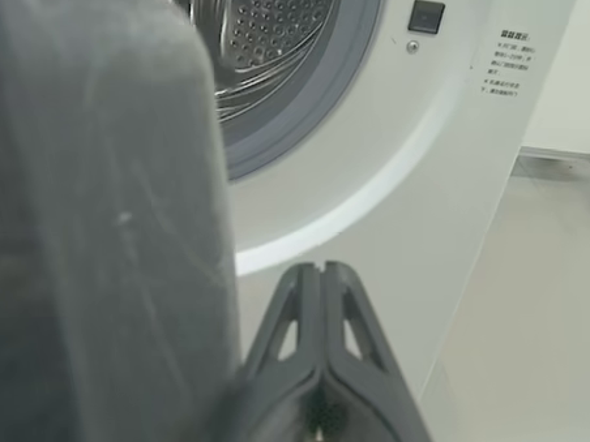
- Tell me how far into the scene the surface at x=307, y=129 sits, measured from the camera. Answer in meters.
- That's 0.467 m.
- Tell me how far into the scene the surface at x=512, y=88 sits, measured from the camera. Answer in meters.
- That's 0.443 m.
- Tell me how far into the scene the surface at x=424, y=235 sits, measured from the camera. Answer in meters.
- That's 0.513 m.
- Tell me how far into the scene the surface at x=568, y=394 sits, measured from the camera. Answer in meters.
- That's 0.803 m.
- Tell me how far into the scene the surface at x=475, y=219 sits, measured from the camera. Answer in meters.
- That's 0.507 m.
